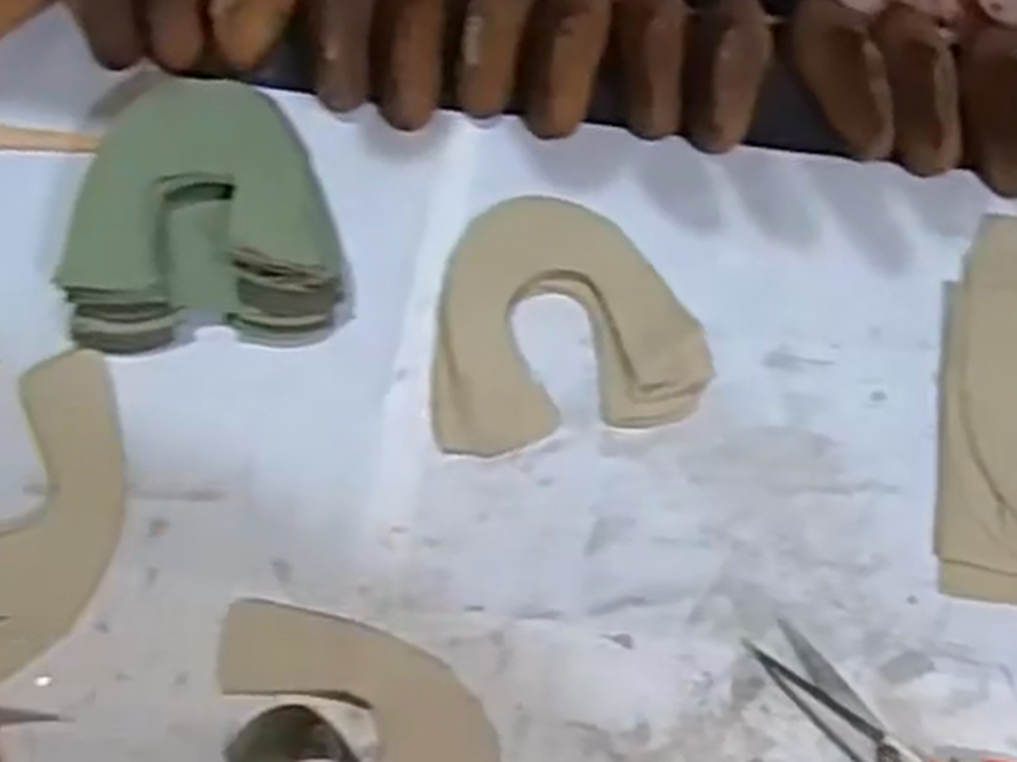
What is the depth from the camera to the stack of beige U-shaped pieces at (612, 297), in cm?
76.5
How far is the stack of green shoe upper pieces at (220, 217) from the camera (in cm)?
78.0
